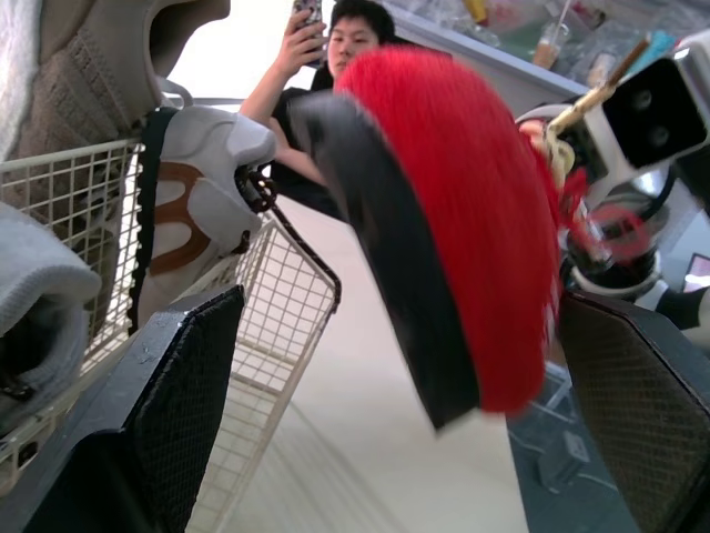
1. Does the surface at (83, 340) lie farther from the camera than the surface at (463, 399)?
yes
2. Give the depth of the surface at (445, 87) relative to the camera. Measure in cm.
8.9 cm
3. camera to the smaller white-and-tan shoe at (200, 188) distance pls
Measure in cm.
22.3 cm
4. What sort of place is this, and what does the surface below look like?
It is an indoor workspace with a plain white surface and robot equipment nearby.
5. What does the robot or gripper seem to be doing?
Handling footwear near a wire basket
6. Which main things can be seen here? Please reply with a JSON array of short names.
["red fuzzy item with a black sole", "white wire basket", "white shoe with a brown emblem", "beige shoe", "grey fuzzy footwear", "person holding a phone", "black gripper jaws", "robot arm"]
